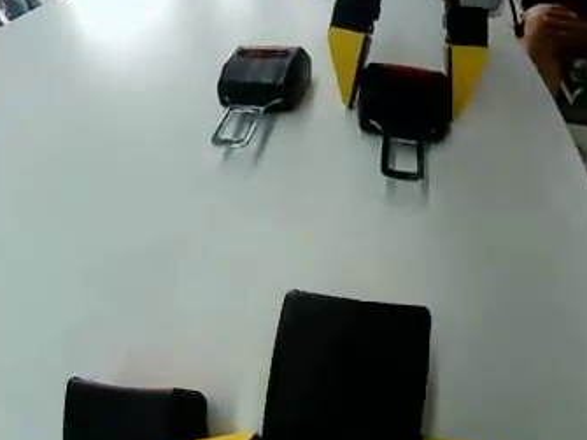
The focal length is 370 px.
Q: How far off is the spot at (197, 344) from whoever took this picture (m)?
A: Approximately 0.142 m.
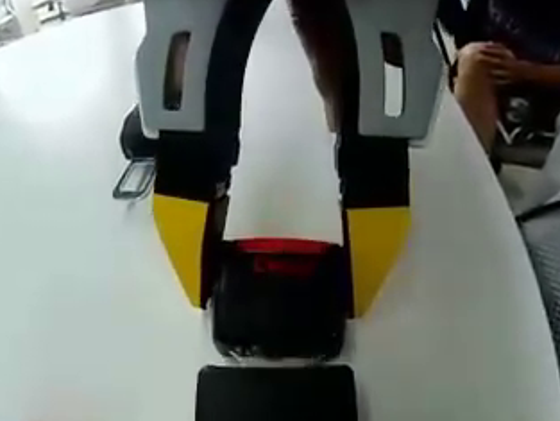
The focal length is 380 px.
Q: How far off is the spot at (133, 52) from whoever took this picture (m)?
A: Approximately 0.360 m.
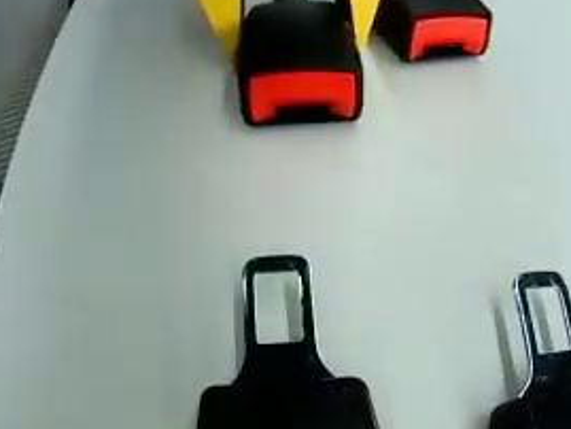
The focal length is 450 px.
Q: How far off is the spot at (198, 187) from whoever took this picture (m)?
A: Approximately 0.182 m.
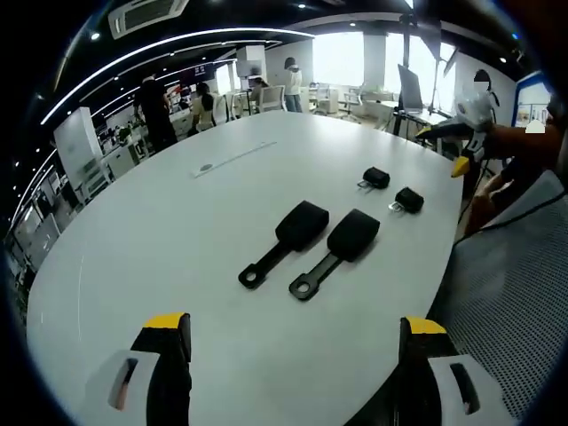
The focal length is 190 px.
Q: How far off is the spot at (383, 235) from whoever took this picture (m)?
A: Approximately 0.273 m.
